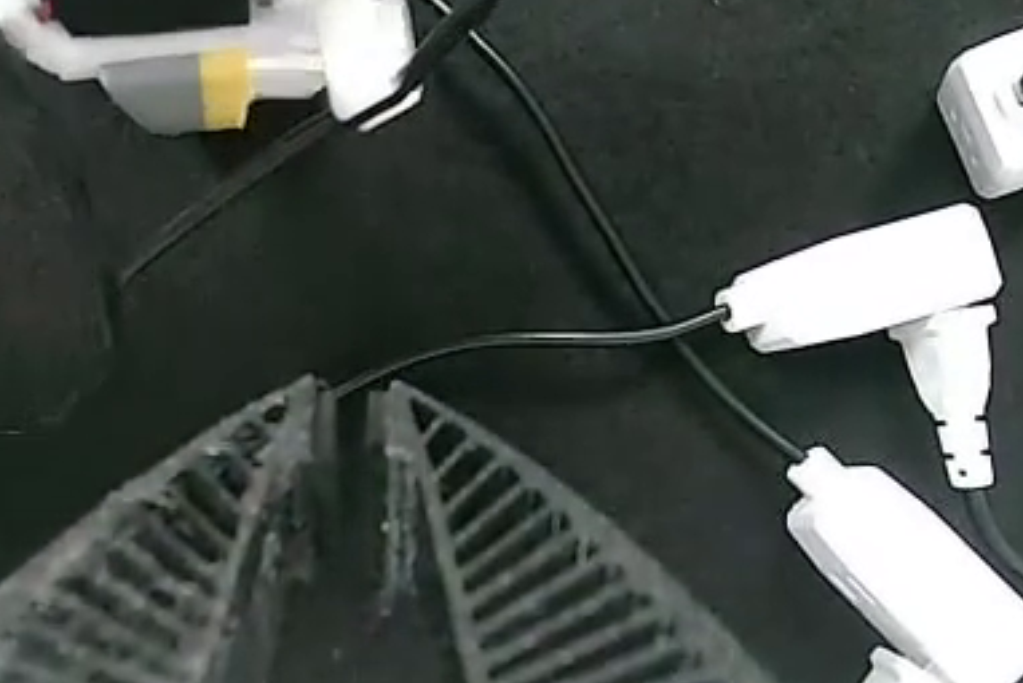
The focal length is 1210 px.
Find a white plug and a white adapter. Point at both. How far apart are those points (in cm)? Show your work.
White plug: at (965, 638), depth ≈ 24.3 cm
White adapter: at (895, 274), depth ≈ 26.0 cm
Gap in the image plane ≈ 7.2 cm
Depth gap = 26.0 - 24.3 = 1.7 cm
Distance = √(gap in the image plane² + depth gap²) = √(7.2² + 1.7²) = 7.4 cm
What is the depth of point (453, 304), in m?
0.27
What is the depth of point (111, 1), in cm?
18.3
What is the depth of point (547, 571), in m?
0.10
